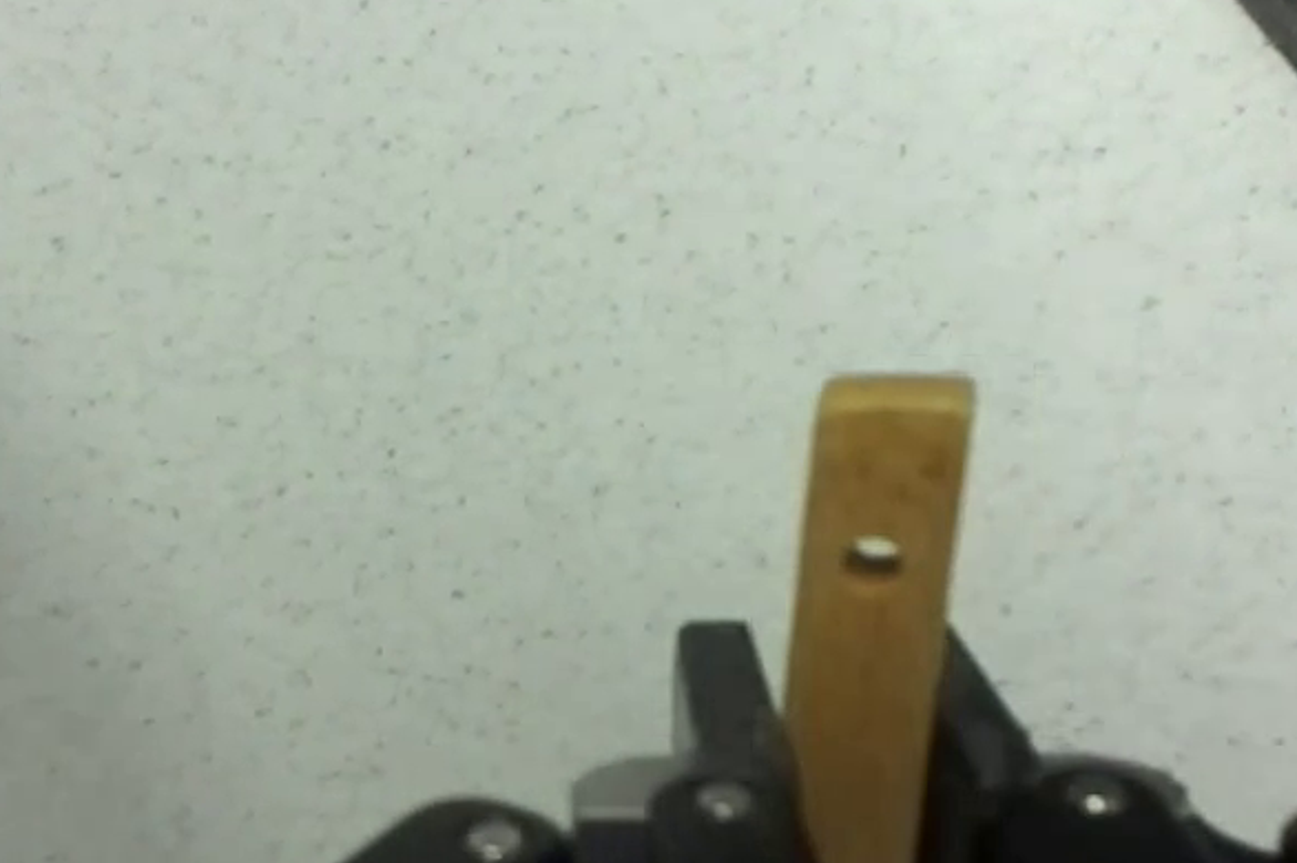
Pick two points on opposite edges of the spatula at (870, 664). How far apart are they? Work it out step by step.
True size ≈ 1.3 cm
Edges: (786, 655), (944, 673)
Apparent size = √((944 - 786)² + (673 - 655)²) = 159 px
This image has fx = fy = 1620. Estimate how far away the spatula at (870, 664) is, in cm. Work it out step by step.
Depth = focal length × true size / apparent size = 1620 × 1.3 / 159 = 13.2 cm
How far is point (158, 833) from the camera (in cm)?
34.9
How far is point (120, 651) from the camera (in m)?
0.354
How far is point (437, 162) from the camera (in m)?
0.340
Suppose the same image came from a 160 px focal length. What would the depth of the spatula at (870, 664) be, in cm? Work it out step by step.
Depth = focal length × true size / apparent size = 160 × 1.3 / 159 = 1.3 cm
